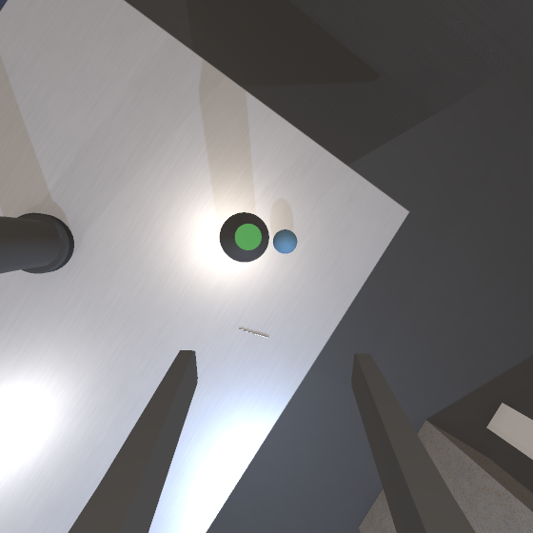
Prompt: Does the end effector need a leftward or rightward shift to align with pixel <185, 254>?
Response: Left

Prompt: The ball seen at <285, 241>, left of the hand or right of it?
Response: Right

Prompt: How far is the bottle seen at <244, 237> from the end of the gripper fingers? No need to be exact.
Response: Around 26cm

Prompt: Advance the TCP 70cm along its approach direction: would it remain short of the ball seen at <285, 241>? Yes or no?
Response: No

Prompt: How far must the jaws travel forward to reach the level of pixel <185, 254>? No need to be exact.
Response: Around 40cm

